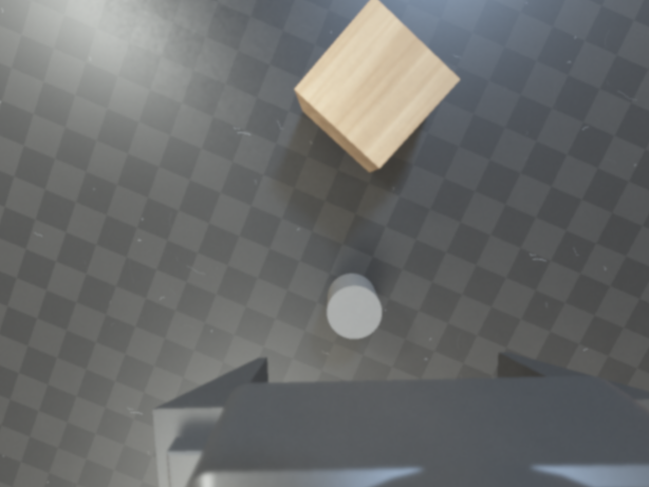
Of the block near (374, 86) and the cylinder near (353, 306), the one with the larger depth is the cylinder.
The distance between the lens and the surface at (541, 173) is 21.0 cm.
The surface at (541, 173) and the cylinder near (353, 306) sit about 11.9 cm from each other.
The distance between the lens and the surface at (626, 201) is 21.1 cm.
The camera's distance to the surface at (190, 253) comes out to 21.9 cm.
The camera depth at the surface at (68, 389) is 23.1 cm.
As far as I can tell, the surface at (12, 27) is 20.5 cm from the camera.
The camera is separated from the surface at (569, 54) by 20.2 cm.
